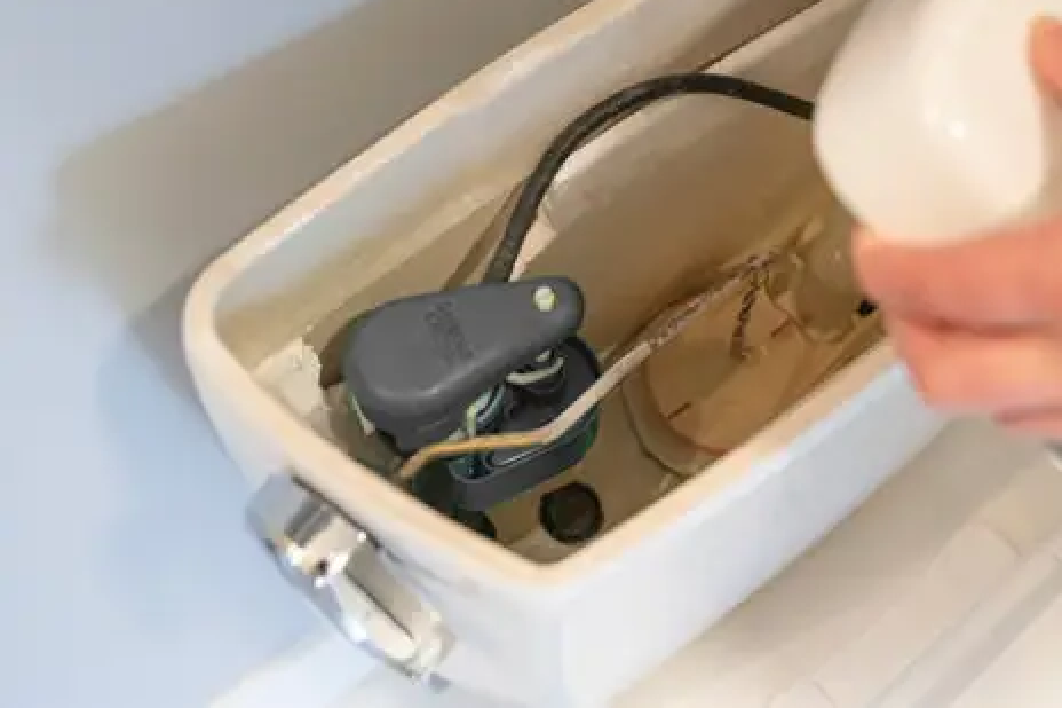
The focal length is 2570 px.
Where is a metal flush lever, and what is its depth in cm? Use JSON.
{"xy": [349, 578], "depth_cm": 87.3}
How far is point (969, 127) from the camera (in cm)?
75.9
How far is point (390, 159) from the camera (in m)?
0.890
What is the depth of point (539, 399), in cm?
93.7
